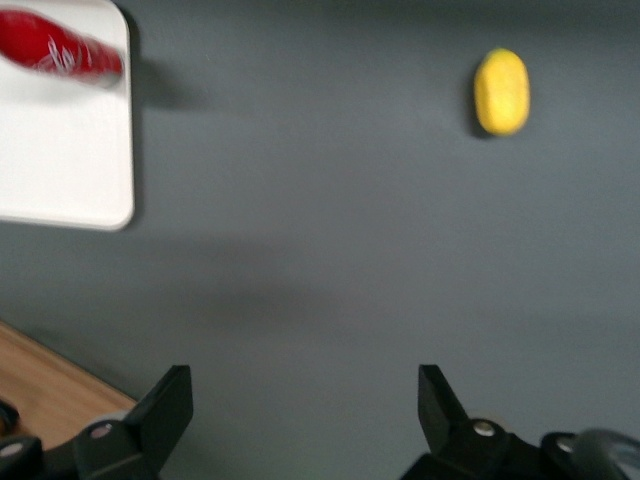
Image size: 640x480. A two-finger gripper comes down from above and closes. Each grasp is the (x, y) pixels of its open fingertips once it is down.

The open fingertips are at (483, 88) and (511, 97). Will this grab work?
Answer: No

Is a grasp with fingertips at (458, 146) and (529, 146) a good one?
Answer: No

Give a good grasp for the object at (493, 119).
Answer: [[460, 78], [533, 107]]

